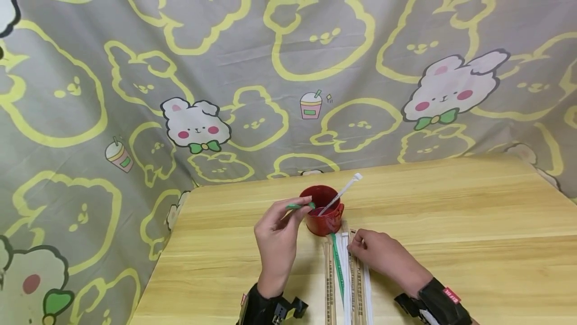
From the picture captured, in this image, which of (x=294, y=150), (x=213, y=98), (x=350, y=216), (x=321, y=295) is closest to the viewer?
(x=321, y=295)

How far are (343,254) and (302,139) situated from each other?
333mm

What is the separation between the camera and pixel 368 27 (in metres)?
0.387

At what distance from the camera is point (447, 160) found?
2.008 feet

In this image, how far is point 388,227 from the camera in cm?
50.2

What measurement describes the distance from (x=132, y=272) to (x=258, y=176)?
41.1 cm

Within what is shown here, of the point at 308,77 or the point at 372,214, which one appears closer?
the point at 308,77

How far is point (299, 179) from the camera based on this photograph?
687mm

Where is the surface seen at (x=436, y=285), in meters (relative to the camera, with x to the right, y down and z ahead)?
(0.222, 0.199, 0.309)

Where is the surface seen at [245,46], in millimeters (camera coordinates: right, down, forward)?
(-76, -259, 429)

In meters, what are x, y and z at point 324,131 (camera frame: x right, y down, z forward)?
(0.109, -0.090, 0.565)

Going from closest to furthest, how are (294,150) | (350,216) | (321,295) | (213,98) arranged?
(321,295), (213,98), (350,216), (294,150)

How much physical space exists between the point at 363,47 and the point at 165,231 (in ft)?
2.329

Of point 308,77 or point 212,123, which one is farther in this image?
point 212,123

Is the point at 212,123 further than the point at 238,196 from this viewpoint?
No

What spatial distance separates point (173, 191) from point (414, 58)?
2.401 feet

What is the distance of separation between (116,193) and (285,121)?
43.9cm

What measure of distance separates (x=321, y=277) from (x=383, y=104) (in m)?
0.456

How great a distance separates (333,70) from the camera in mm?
453

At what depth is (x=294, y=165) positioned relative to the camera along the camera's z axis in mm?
668

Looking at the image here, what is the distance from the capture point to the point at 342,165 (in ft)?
2.164

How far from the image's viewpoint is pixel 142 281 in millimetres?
517

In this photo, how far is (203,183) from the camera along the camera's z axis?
0.762 meters
